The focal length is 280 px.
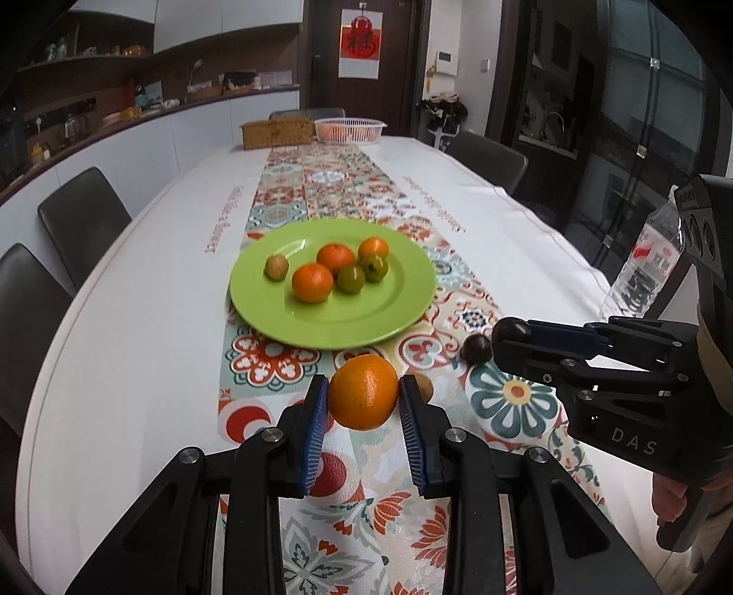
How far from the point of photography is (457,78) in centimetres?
161.5

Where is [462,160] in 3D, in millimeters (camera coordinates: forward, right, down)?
(776, 321, -485)

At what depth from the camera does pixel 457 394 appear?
21.7 centimetres

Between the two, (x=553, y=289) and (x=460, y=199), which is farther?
(x=460, y=199)

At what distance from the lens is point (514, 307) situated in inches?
11.77

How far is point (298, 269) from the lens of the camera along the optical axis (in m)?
0.263

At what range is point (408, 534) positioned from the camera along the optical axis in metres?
0.137

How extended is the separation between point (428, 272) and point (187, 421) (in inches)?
10.85

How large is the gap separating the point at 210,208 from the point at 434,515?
56.9 centimetres

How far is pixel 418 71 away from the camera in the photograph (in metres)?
1.618

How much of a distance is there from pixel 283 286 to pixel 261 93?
1.812 m

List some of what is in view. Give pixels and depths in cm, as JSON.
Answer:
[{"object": "lime-green plate", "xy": [393, 315], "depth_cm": 25.6}, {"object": "round orange fruit", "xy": [363, 397], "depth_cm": 10.5}]

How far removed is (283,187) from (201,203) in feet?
0.576

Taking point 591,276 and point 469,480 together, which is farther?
point 591,276

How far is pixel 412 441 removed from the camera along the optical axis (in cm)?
8.1

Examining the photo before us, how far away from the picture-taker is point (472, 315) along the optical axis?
0.933 ft

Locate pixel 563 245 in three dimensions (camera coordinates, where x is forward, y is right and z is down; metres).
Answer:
(0.438, 0.390, -0.129)

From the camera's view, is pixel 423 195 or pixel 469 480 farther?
pixel 423 195
